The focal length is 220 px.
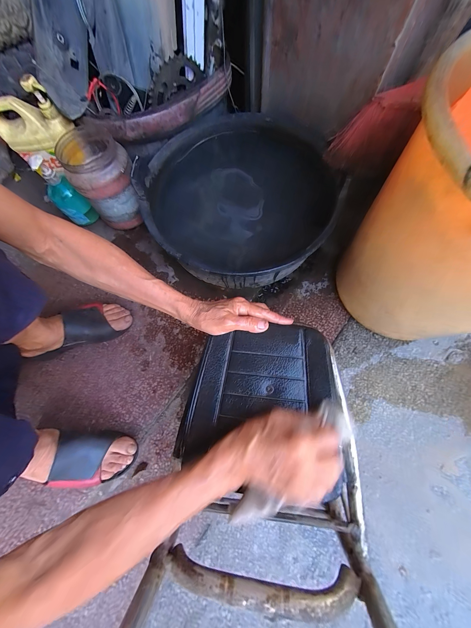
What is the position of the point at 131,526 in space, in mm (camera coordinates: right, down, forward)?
(-100, 204, 209)

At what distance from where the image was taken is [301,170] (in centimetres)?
52.9

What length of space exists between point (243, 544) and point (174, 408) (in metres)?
0.27

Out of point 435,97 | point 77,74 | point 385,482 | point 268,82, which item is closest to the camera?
point 435,97

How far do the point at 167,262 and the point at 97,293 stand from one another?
0.620 feet

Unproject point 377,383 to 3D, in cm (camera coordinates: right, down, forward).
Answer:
(30.2, 14.6, 46.2)

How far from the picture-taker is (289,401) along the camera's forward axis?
0.31 meters

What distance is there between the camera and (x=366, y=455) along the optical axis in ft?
1.39

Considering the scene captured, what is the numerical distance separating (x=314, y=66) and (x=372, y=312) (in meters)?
0.50

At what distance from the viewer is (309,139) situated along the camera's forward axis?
1.710ft

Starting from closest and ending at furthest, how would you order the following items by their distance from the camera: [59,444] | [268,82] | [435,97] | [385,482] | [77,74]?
1. [435,97]
2. [59,444]
3. [385,482]
4. [77,74]
5. [268,82]

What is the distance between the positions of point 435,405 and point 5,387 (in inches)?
31.68

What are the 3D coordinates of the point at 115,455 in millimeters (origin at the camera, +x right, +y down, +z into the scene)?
(-223, 263, 405)

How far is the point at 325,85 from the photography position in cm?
45.1

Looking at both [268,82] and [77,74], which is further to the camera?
[268,82]

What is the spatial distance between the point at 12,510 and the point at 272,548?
49.1cm

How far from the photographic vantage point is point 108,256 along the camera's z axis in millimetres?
302

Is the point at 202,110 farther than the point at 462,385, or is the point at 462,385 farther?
the point at 202,110

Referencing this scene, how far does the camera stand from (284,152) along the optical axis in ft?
1.77

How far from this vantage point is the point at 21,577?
0.17m

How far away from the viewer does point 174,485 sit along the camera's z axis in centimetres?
22.7

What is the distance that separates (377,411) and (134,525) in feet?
1.49
